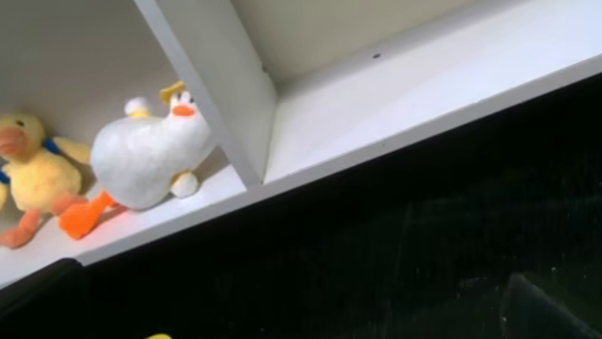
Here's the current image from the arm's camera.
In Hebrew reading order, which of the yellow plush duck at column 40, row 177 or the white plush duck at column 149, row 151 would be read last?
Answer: the yellow plush duck
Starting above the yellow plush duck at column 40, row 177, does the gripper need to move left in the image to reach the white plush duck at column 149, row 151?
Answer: no
